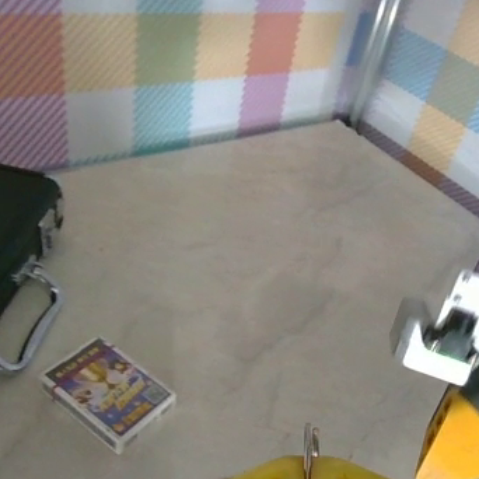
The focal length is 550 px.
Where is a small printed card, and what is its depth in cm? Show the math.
Pixel: (112, 397)
Edges: (81, 420), (133, 361)
Apparent size = √((133 - 81)² + (420 - 361)²) = 79 px
Real size ≈ 6.1 cm
Distance = focal length × real size / apparent size = 550 × 6.1 / 79 = 42.5 cm
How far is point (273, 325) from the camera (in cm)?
54.1
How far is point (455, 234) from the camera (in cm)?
75.3
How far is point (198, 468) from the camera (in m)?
0.41
